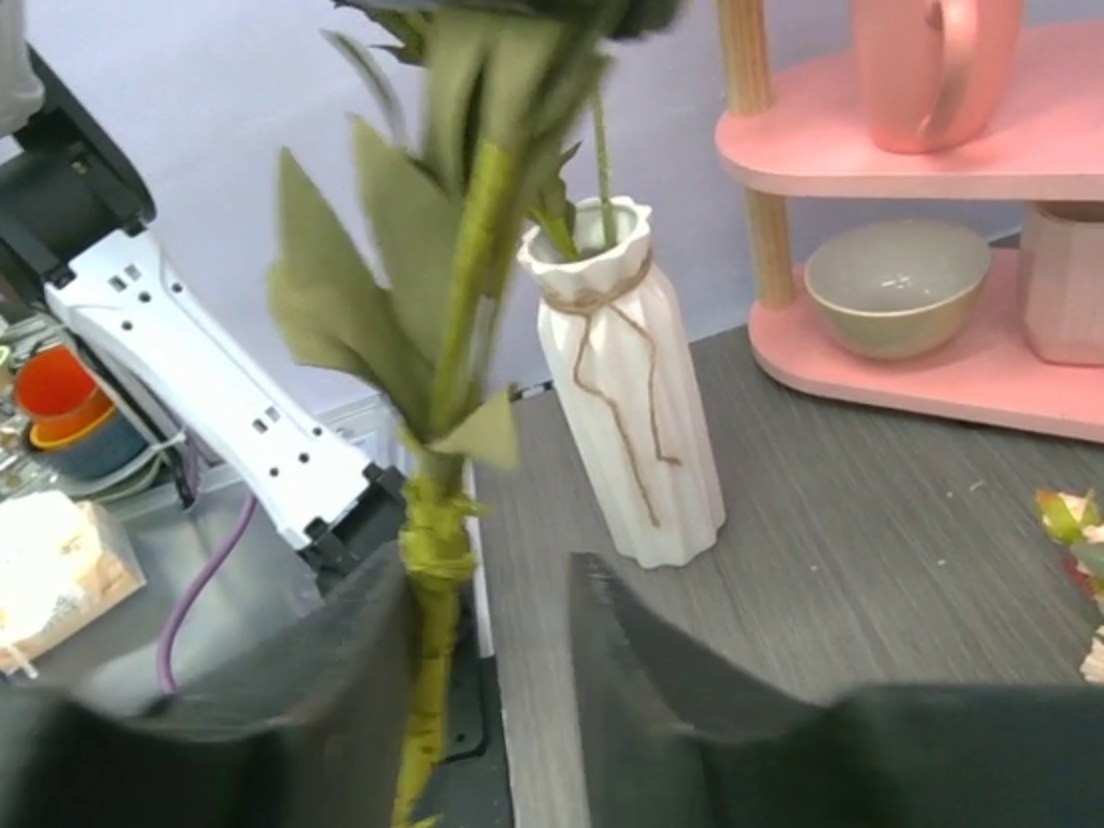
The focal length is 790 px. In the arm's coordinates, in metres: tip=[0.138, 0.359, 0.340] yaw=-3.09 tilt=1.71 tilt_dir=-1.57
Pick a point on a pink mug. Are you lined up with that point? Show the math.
Pink mug: pixel (935, 57)
Where the gripper would land if it went straight down: (490, 571)
Offset right in the picture ~ 0.208 m
Offset up in the picture ~ 0.325 m
Picture right, in the arm's axes = (cos(yaw), sin(yaw)) = (cos(-3.09), sin(-3.09)) = (-0.999, -0.052)
Picture up, in the arm's axes = (-sin(yaw), cos(yaw)) = (0.052, -0.999)
Move = offset right * picture right + offset up * picture up = 0.208 * (-0.999, -0.052) + 0.325 * (0.052, -0.999) = (-0.191, -0.335) m
Goal = tip + move = (0.138, 0.359) + (-0.191, -0.335) = (-0.053, 0.024) m
Distance to move = sqrt((-0.191)**2 + (-0.335)**2) = 0.386 m
Lined up (within 0.02 m)? 0.386 >= 0.02, so no
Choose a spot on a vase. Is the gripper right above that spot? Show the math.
Vase: pixel (611, 329)
Where the gripper would land if it went straight down: (490, 571)
Offset right in the picture ~ 0.023 m
Offset up in the picture ~ 0.254 m
Picture right, in the arm's axes = (cos(yaw), sin(yaw)) = (cos(-3.09), sin(-3.09)) = (-0.999, -0.052)
Picture up, in the arm's axes = (-sin(yaw), cos(yaw)) = (0.052, -0.999)
Move = offset right * picture right + offset up * picture up = 0.023 * (-0.999, -0.052) + 0.254 * (0.052, -0.999) = (-0.010, -0.255) m
Goal = tip + move = (0.138, 0.359) + (-0.010, -0.255) = (0.128, 0.104) m
Distance to move = sqrt((-0.010)**2 + (-0.255)**2) = 0.255 m
Lined up (within 0.02 m)? 0.255 >= 0.02, so no
